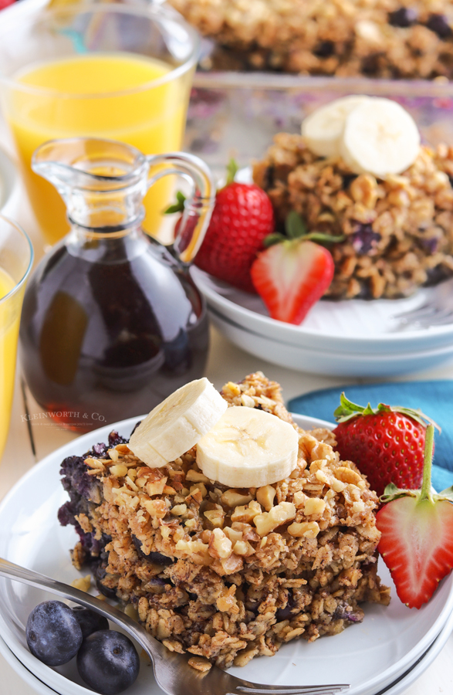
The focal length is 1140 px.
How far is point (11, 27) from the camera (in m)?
0.550
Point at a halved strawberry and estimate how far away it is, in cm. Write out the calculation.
Position in the image: (292, 277)
Edges: (268, 311), (316, 244)
Size in the image = √((316 - 268)² + (311 - 244)²) = 82 px
Real size ≈ 3.4 cm
Depth = focal length × real size / size in the image = 1140 × 3.4 / 82 = 47.3 cm
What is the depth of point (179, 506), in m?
0.335
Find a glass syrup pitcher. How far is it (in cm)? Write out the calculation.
Position in the image: (113, 288)
Edges: (101, 425), (124, 144)
Size in the image = √((124 - 101)² + (425 - 144)²) = 282 px
Real size ≈ 10.4 cm
Depth = focal length × real size / size in the image = 1140 × 10.4 / 282 = 42.0 cm
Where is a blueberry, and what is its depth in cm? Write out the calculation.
Position in the image: (53, 633)
Edges: (47, 601), (59, 665)
Size in the image = √((59 - 47)² + (665 - 601)²) = 65 px
Real size ≈ 1.9 cm
Depth = focal length × real size / size in the image = 1140 × 1.9 / 65 = 33.3 cm
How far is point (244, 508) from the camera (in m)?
0.336
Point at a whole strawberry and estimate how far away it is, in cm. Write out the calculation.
Position in the image: (234, 231)
Edges: (226, 280), (232, 160)
Size in the image = √((232 - 226)² + (280 - 160)²) = 120 px
Real size ≈ 5.2 cm
Depth = focal length × real size / size in the image = 1140 × 5.2 / 120 = 49.4 cm
